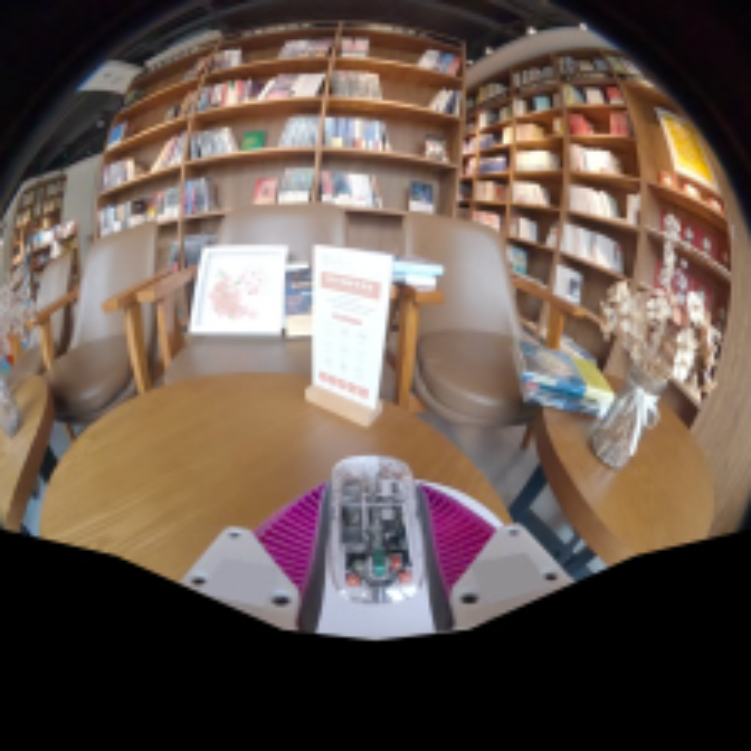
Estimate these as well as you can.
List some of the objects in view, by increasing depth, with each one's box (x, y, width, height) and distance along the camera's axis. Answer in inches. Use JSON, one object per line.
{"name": "white menu sign", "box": [312, 245, 80, 164], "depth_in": 13.5}
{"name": "stack of books", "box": [520, 339, 94, 77], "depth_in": 18.1}
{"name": "stack of books", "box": [392, 255, 51, 33], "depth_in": 26.0}
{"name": "brown leather chair", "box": [402, 215, 178, 211], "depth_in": 31.0}
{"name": "white framed picture", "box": [191, 245, 97, 90], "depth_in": 32.1}
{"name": "book", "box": [285, 265, 27, 74], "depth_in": 33.2}
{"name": "book", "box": [241, 131, 24, 20], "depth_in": 51.4}
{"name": "book", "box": [255, 178, 23, 27], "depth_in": 62.0}
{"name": "book", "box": [409, 181, 27, 34], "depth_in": 65.5}
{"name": "book", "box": [553, 265, 30, 40], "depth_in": 76.3}

